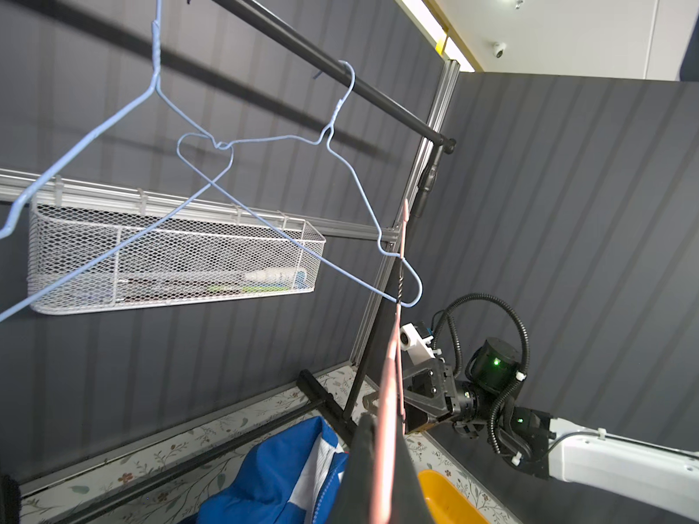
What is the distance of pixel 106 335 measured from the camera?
1.741 feet

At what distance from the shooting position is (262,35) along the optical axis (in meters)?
0.49

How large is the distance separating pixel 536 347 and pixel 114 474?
0.89 m

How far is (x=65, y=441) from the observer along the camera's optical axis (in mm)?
555

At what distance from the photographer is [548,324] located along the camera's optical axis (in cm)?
66.2

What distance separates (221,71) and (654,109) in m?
0.81

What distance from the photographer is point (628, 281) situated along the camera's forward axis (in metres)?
0.56

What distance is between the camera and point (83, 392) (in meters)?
0.54

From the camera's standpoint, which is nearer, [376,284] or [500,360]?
[500,360]

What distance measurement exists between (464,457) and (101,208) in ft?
3.16

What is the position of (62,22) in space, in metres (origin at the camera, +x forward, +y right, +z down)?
(0.364, -0.321, -0.254)

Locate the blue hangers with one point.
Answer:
[89,137]

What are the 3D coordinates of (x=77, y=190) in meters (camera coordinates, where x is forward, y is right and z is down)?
(0.414, -0.347, -0.086)

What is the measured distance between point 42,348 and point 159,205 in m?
0.26

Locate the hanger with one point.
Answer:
[391, 362]

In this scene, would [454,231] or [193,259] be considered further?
[454,231]

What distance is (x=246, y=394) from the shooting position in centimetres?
80.2

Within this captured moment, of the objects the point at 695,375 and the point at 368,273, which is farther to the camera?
the point at 368,273

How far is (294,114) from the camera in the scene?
1.907ft
